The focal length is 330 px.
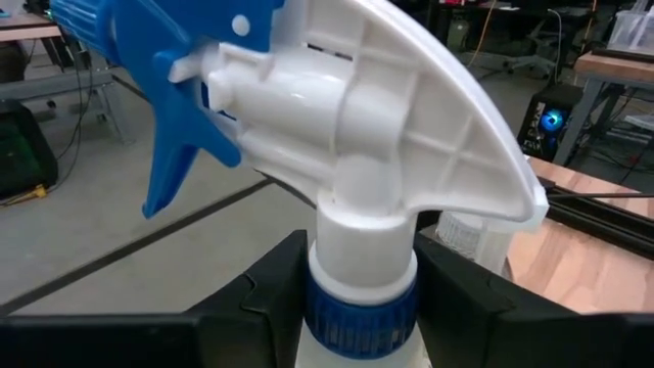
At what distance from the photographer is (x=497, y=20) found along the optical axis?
12.161 feet

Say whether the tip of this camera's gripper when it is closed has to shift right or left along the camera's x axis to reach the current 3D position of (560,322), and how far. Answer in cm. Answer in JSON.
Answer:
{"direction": "right", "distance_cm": 2.0}

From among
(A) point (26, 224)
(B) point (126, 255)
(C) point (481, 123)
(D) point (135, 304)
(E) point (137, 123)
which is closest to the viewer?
(C) point (481, 123)

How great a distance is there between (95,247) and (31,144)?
2.859 ft

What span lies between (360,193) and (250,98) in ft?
0.092

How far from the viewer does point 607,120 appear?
223.4 cm

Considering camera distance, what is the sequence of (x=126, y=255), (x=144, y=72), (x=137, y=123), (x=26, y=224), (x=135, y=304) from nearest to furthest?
(x=144, y=72) → (x=135, y=304) → (x=126, y=255) → (x=26, y=224) → (x=137, y=123)

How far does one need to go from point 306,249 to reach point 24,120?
2.565 m

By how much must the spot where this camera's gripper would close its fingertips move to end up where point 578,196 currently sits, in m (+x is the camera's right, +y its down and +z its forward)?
(0.387, -0.004, 0.411)

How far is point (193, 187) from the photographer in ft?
6.839

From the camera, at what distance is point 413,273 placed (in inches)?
3.09

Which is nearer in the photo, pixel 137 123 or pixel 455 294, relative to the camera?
pixel 455 294

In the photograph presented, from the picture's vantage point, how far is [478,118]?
54 millimetres

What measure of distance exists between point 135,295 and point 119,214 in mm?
663

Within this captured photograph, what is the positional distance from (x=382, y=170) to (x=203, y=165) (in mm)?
2422

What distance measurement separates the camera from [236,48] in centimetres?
6.4

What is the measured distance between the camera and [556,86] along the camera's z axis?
2127mm

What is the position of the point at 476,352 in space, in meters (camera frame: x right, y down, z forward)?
(0.028, 0.031, 0.063)

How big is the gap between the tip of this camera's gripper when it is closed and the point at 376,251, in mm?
41

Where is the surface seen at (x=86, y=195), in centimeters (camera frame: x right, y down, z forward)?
(-148.4, 5.2, 200.4)

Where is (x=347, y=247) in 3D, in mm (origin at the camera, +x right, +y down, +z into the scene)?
(4, 13, 69)

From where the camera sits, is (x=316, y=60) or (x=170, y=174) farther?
(x=170, y=174)

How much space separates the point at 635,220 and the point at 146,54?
0.635 meters

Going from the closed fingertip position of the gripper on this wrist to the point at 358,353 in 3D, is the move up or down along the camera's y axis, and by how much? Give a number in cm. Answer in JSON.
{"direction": "down", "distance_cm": 2.1}

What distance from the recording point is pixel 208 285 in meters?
1.460

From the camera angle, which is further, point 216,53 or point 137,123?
point 137,123

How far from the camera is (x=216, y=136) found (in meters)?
0.077
